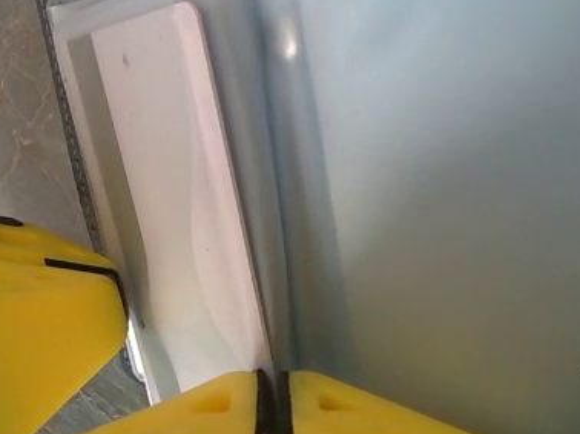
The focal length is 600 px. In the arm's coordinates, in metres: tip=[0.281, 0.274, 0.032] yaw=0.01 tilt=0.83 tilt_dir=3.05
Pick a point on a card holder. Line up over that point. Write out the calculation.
Card holder: pixel (517, 195)
Where the gripper would land: (315, 375)
Offset right in the image ≈ 0.026 m
Offset up in the image ≈ 0.040 m
Image right, in the arm's axes = (cos(yaw), sin(yaw)) = (cos(0.01), sin(0.01)) = (1.000, 0.010)
Image up, in the arm's axes = (-sin(yaw), cos(yaw)) = (-0.010, 1.000)
Move = offset right * image right + offset up * image up = 0.026 * (1.000, 0.010) + 0.040 * (-0.010, 1.000) = (0.026, 0.040) m
Target = tip + move = (0.281, 0.274) + (0.026, 0.040) = (0.307, 0.314) m
Distance to move = sqrt(0.026^2 + 0.040^2) = 0.048 m
Lined up before moving (within 0.02 m)? 0.048 >= 0.02, so no
